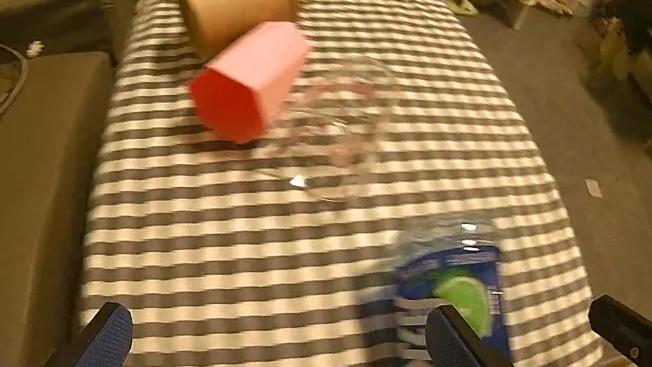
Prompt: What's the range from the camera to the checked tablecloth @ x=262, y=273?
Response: About 225 millimeters

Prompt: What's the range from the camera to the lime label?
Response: About 155 millimeters

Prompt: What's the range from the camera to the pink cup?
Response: About 221 millimeters

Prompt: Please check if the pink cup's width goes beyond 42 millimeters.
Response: Yes

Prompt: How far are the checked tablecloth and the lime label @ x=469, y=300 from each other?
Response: About 125 millimeters

